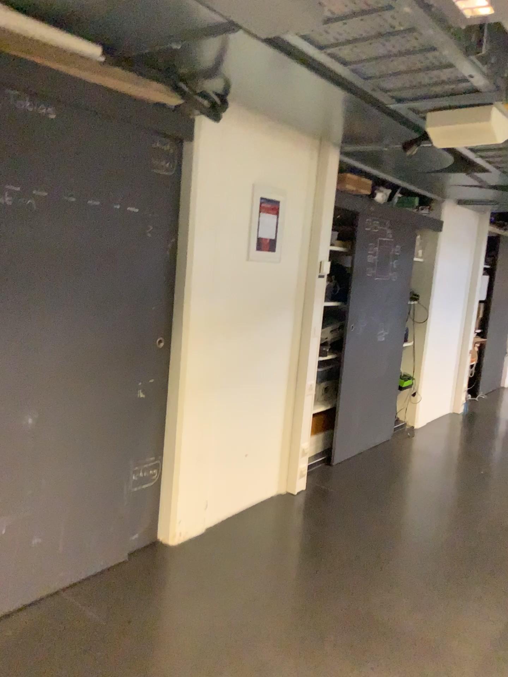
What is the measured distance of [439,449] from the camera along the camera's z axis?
4977 millimetres

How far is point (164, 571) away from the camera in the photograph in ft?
8.73

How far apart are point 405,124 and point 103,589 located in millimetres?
2468

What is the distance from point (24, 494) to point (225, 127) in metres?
1.92

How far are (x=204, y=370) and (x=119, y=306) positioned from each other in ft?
2.07

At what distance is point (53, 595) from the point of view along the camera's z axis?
239cm

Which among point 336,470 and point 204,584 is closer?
point 204,584

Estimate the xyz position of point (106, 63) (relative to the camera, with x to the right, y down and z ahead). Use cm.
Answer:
(-54, -99, 205)

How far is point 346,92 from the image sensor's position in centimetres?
213

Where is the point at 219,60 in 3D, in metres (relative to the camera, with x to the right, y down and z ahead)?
(-0.13, -0.99, 2.02)

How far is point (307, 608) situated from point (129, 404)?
121 cm

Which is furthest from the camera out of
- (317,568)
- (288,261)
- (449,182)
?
(449,182)

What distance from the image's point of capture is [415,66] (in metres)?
1.74

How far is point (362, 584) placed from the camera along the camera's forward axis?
2688 mm

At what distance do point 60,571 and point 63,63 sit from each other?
6.63 feet

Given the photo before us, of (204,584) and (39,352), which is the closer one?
(39,352)

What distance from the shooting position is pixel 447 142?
230 cm

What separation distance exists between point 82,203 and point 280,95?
104cm

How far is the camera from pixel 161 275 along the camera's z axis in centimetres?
267

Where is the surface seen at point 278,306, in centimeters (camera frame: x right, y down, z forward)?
(14, -18, 338)

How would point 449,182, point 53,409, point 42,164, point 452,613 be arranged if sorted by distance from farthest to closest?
1. point 449,182
2. point 452,613
3. point 53,409
4. point 42,164

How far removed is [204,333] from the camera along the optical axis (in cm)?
288

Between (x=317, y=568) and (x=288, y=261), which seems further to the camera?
(x=288, y=261)
